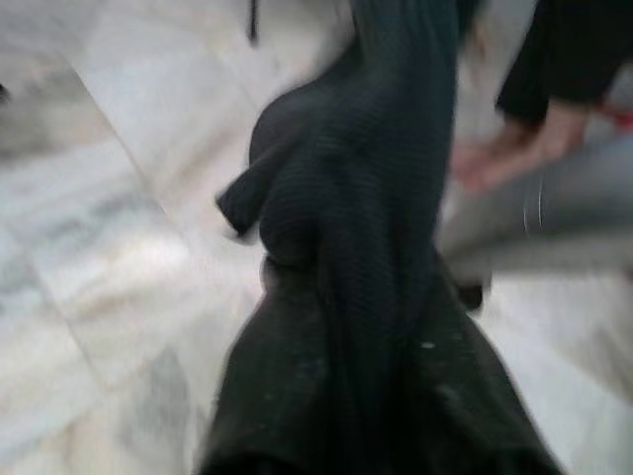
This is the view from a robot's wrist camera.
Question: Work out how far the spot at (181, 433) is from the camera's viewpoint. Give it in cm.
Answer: About 69.0 cm.

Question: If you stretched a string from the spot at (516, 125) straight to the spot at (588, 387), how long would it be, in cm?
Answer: 58.2 cm or so.

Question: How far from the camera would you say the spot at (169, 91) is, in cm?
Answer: I'd say 91.9 cm.

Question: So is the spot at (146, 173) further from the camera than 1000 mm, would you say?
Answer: No

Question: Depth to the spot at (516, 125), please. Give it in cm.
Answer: Looks like 86.8 cm.

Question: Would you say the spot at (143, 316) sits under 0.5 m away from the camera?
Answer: No

